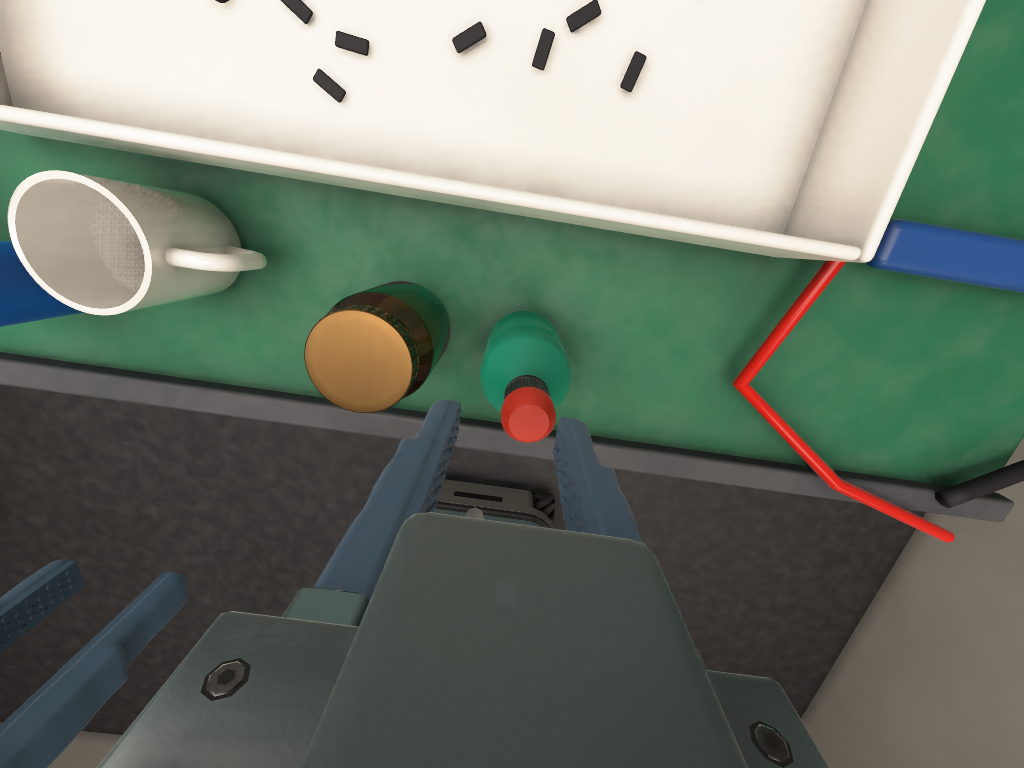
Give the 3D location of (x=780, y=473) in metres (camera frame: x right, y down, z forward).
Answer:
(0.245, 0.082, 0.363)

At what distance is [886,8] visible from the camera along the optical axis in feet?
0.786

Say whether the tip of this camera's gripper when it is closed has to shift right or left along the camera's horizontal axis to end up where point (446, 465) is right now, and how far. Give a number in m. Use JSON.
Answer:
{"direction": "left", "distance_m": 0.020}

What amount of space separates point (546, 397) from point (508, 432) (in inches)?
1.02

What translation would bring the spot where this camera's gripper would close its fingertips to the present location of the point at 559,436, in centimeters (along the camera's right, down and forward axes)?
(2.1, 0.3, -0.9)

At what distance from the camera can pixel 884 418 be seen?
1.190ft

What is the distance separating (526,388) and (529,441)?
1.05 inches

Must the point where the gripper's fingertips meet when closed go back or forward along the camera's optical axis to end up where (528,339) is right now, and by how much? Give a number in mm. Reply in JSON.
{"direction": "forward", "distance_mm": 77}

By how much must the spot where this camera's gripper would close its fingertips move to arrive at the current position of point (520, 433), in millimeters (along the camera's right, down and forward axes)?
(6, 6, 29)

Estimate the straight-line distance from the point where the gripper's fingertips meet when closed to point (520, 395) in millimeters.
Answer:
31

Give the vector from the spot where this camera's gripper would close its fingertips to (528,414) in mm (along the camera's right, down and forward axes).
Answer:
(10, -3, 26)

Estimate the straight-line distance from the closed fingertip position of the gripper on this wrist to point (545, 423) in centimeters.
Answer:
3.3

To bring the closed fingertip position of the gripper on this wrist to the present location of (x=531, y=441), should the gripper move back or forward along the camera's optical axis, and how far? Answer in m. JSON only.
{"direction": "forward", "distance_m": 0.032}

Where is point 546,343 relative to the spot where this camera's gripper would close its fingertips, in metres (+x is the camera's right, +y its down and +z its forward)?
(0.023, -0.043, 0.078)

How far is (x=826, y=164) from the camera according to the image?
0.884ft

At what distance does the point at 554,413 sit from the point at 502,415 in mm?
26

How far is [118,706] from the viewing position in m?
1.649

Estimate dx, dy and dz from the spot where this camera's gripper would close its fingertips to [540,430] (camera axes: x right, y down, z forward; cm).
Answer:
(1.6, 0.5, 2.8)

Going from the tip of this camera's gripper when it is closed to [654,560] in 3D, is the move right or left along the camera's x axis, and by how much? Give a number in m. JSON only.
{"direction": "right", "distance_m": 0.018}

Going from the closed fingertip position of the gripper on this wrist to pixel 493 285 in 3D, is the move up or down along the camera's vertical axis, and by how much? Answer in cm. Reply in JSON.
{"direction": "up", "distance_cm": 9.9}
